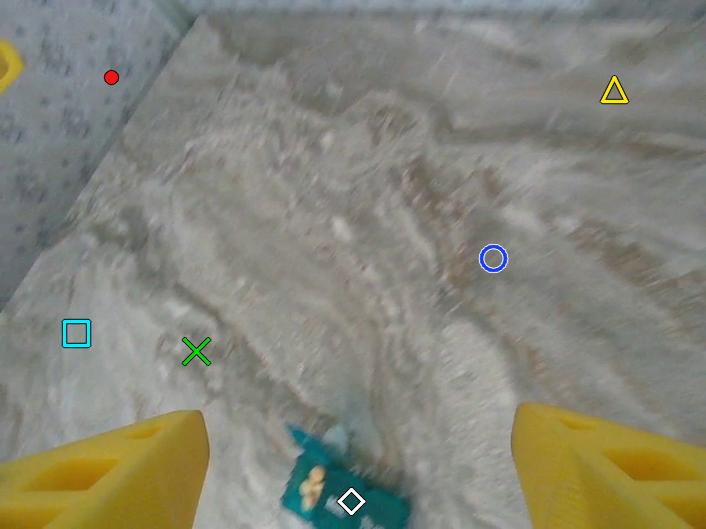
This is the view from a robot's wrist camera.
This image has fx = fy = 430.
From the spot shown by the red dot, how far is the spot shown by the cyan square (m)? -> about 0.406 m
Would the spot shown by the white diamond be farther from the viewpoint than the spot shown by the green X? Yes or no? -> no
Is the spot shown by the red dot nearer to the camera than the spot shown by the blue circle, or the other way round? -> the spot shown by the blue circle
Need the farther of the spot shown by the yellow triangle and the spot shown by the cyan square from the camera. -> the spot shown by the cyan square
